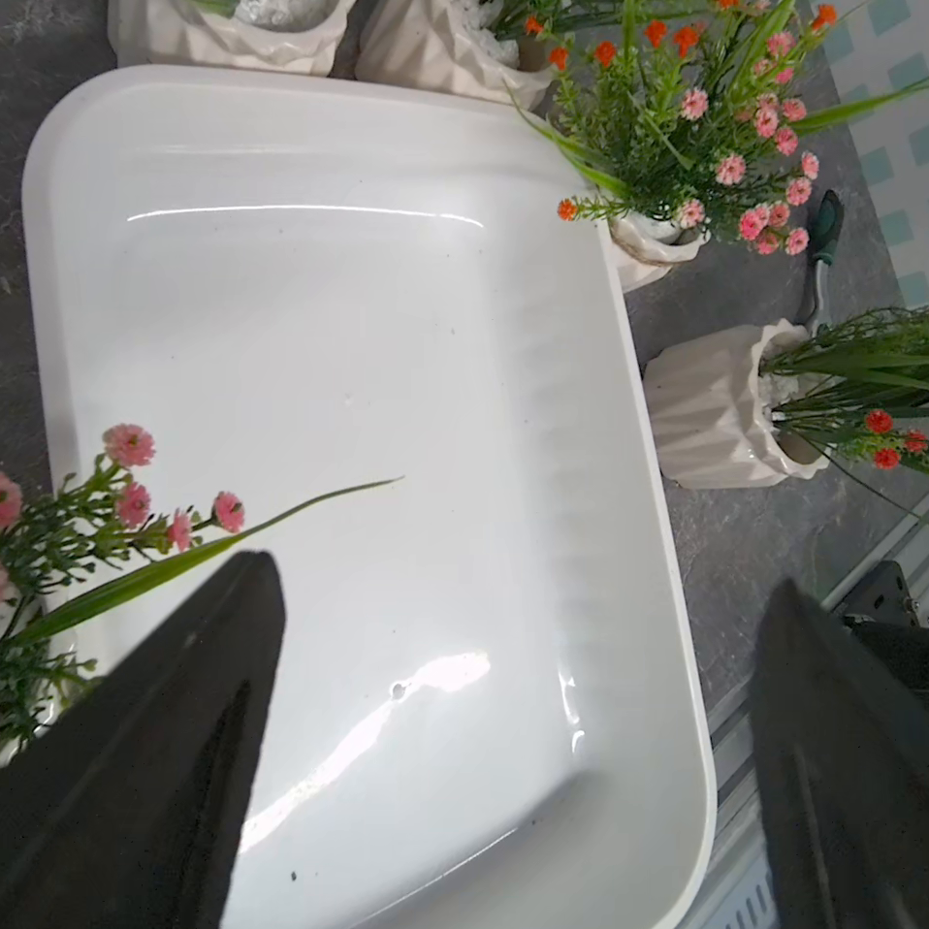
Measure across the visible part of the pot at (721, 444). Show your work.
Physical size ≈ 8.7 cm
Edges: (721, 332), (746, 486)
Apparent size = √((746 - 721)² + (486 - 332)²) = 156 px
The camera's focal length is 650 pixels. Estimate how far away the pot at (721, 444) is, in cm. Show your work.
Depth = focal length × physical size / apparent size = 650 × 8.7 / 156 = 36.2 cm
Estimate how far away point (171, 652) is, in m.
0.072
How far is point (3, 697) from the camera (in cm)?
14.7
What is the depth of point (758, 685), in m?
0.091
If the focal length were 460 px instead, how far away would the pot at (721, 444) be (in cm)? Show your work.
Depth = focal length × physical size / apparent size = 460 × 8.7 / 156 = 25.7 cm
